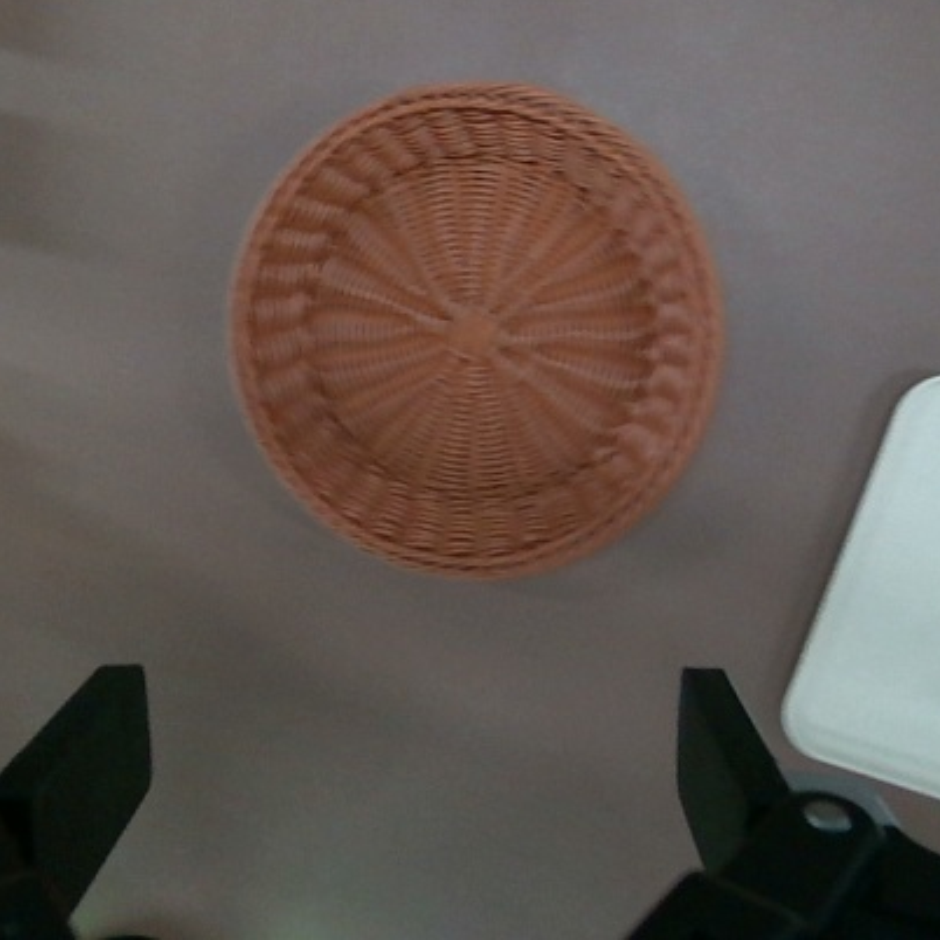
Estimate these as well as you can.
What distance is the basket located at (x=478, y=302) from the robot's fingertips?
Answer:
16.7 inches.
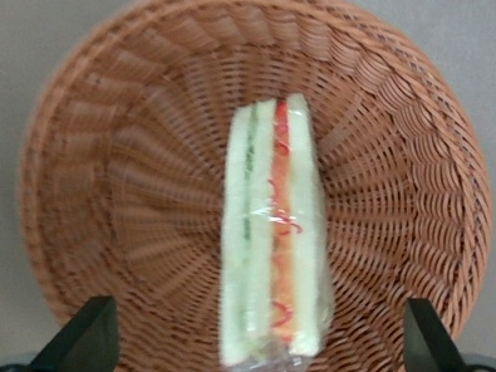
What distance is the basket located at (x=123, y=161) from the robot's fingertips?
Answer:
8.3 inches.
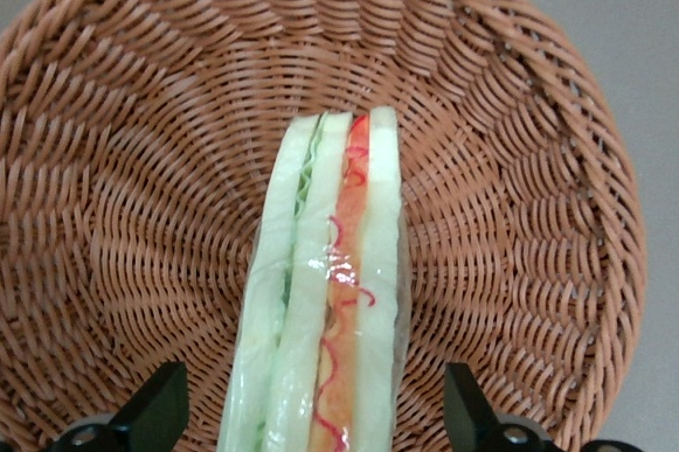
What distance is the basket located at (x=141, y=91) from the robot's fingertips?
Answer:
6.0 inches.
